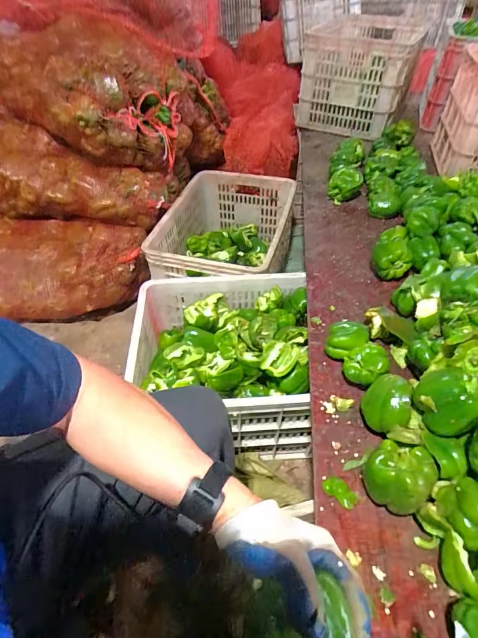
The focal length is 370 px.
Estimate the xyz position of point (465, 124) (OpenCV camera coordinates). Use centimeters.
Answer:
(58.8, -50.5, 95.2)

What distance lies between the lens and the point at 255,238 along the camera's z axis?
51.71 inches

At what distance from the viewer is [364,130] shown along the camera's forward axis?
1228mm

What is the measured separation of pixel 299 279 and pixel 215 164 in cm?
80.7

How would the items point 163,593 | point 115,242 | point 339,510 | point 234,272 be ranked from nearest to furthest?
1. point 339,510
2. point 163,593
3. point 234,272
4. point 115,242

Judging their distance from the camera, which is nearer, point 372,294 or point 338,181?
point 372,294

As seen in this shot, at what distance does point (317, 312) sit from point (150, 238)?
0.536 meters

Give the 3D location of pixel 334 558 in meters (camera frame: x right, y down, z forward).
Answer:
(0.088, 0.219, 0.335)

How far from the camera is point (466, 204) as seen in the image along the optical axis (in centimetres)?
80.6

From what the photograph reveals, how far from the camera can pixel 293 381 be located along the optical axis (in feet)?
2.456

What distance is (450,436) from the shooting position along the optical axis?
0.475 metres

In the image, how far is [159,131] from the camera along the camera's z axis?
1039 mm

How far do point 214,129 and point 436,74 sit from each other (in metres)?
0.774

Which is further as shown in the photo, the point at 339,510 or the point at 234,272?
the point at 234,272

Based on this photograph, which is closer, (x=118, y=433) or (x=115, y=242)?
(x=118, y=433)

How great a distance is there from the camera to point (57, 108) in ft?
3.237

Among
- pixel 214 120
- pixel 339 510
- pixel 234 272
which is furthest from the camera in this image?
pixel 214 120

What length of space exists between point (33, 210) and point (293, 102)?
1031 millimetres

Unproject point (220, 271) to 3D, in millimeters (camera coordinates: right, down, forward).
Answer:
(-46, -121, 942)

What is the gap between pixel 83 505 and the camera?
41.4 cm

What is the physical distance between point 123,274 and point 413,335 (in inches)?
31.81

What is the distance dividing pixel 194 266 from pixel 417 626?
804 mm

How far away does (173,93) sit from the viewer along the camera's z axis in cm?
104.9
